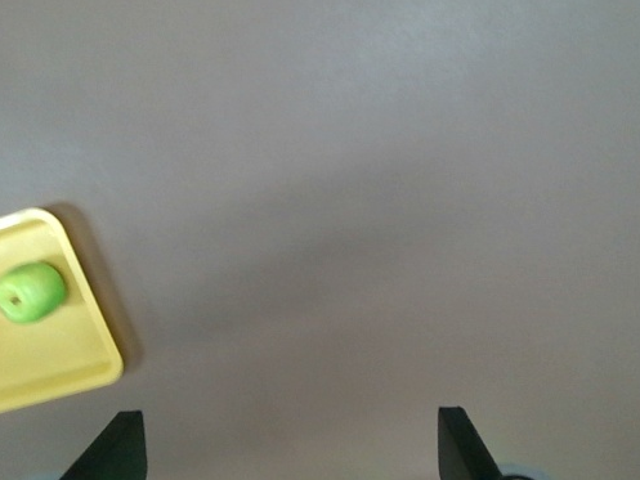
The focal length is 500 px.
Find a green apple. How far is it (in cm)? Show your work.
Location: (31, 291)
Endpoints: (14, 268), (46, 315)
Span in pixels = √((46 − 14)² + (315 − 268)²) = 57 px
Actual span ≈ 7.3 cm
Distance = focal length × actual span ÷ span in pixels = 500 × 7.3 ÷ 57 = 64.0 cm
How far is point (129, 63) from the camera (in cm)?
61.3
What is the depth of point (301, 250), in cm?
66.1
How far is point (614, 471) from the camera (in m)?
0.713
